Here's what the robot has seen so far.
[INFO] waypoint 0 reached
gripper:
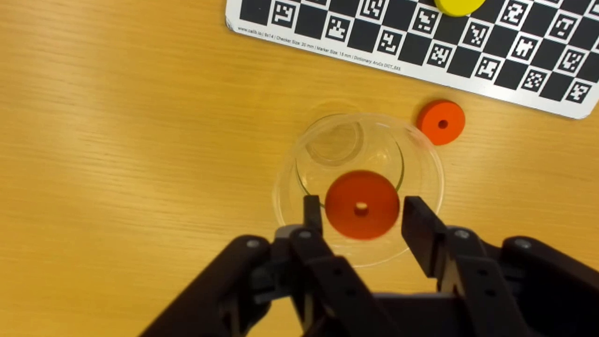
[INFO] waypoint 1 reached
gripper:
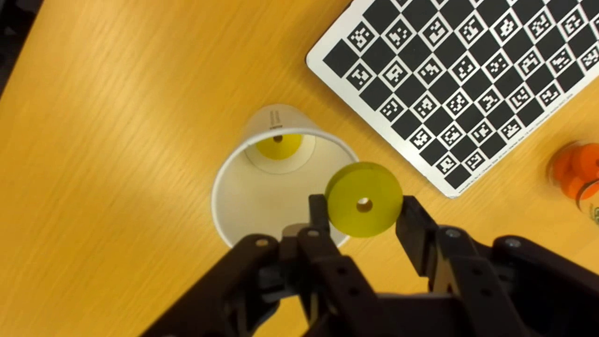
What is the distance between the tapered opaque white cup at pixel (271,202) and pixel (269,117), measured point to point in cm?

I'd say 6.7 cm.

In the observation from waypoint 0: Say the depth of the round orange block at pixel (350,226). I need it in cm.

17.4 cm from the camera.

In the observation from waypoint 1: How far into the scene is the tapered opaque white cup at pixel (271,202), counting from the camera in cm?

I'd say 25.5 cm.

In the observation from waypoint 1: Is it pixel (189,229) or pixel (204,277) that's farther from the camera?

Pixel (189,229).

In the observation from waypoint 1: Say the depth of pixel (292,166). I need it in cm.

About 29.1 cm.

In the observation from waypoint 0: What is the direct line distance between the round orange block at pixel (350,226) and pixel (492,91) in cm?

Looks like 18.3 cm.

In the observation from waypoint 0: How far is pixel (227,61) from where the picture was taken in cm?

Roughly 26.2 cm.

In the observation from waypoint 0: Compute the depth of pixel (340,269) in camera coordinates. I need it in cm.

The camera is 9.7 cm from pixel (340,269).

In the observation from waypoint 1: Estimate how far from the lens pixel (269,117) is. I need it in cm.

It's 22.0 cm away.

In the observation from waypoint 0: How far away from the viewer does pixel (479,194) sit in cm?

Roughly 31.5 cm.

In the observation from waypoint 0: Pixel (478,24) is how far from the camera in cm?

It's roughly 24.9 cm from the lens.

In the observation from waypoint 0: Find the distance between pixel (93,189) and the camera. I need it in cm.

29.9 cm, roughly.

